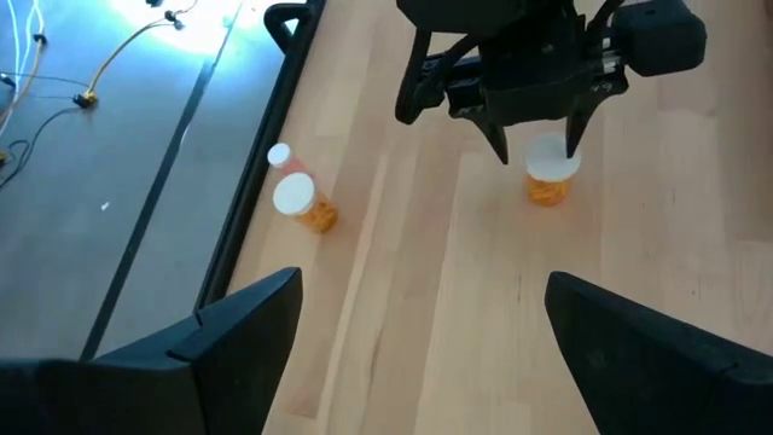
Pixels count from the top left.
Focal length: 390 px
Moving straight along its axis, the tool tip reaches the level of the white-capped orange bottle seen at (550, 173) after 22 cm.
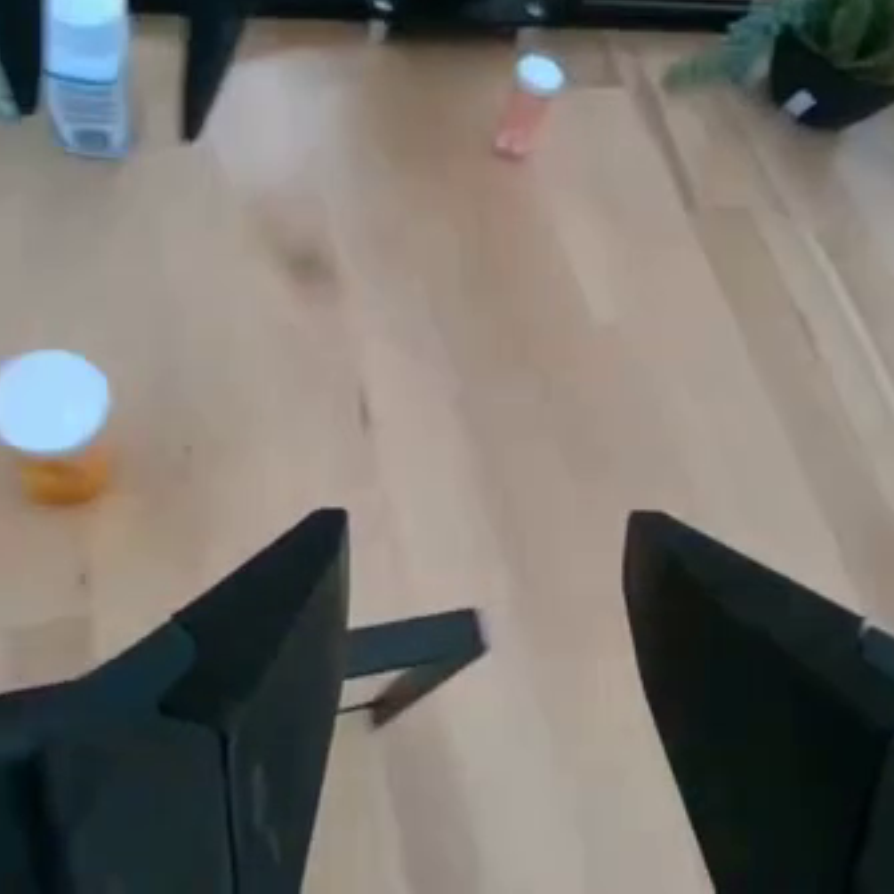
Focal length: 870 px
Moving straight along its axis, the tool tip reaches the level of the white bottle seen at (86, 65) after 36 cm.
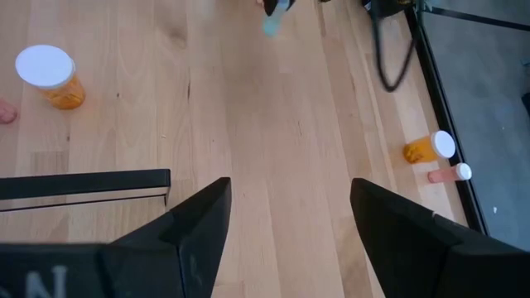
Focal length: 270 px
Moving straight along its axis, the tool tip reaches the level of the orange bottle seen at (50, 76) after 17 cm.
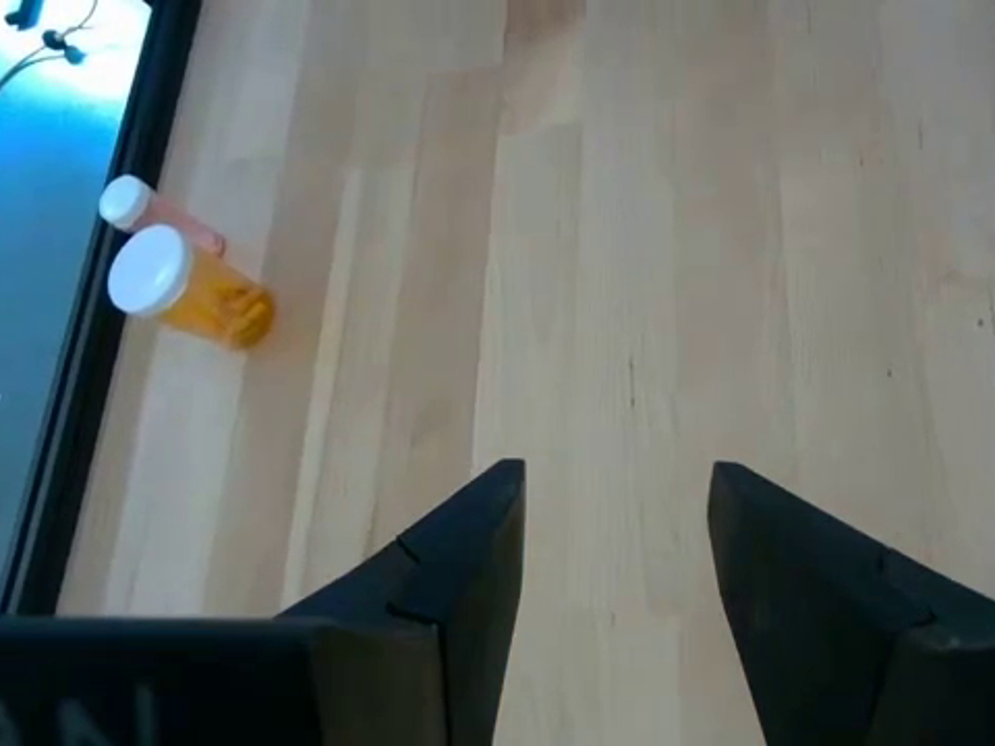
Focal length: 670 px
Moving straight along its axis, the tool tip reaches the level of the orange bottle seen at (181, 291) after 21 cm.
